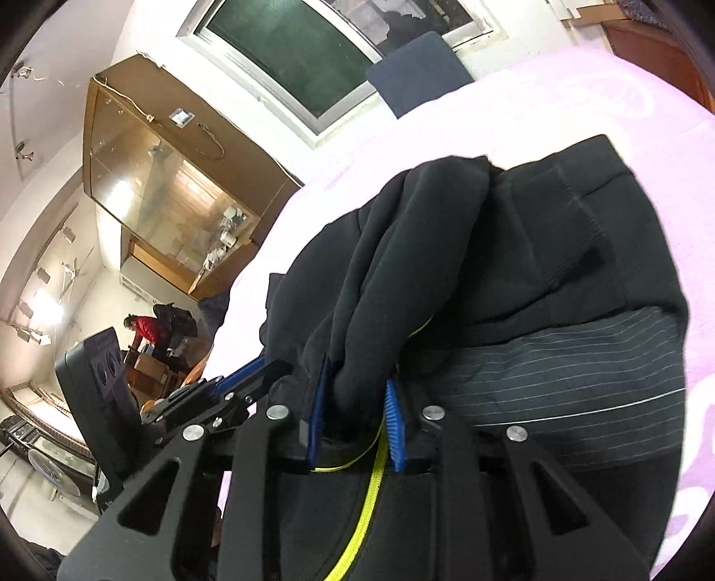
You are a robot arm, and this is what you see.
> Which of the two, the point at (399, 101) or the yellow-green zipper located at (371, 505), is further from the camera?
The point at (399, 101), I'd say.
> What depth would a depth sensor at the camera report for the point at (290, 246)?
48.8 centimetres or so.
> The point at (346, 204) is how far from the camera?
42.3 centimetres, roughly.
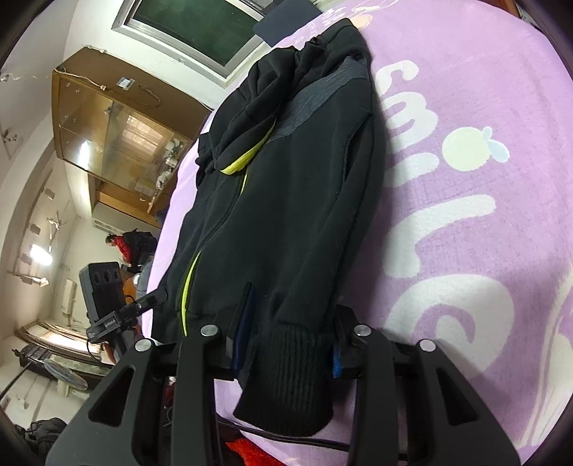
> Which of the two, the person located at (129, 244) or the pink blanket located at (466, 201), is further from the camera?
The person, I'd say.
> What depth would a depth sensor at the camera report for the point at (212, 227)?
25.7 centimetres or so.
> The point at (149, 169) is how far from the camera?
174.5 centimetres, roughly.
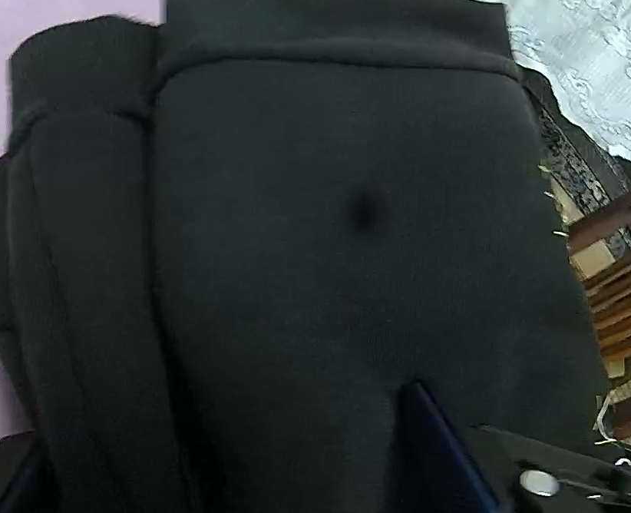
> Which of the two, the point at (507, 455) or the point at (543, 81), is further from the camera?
The point at (543, 81), I'd say.
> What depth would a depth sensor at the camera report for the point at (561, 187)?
73.6 centimetres or so.
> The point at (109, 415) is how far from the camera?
7.7 centimetres, roughly.
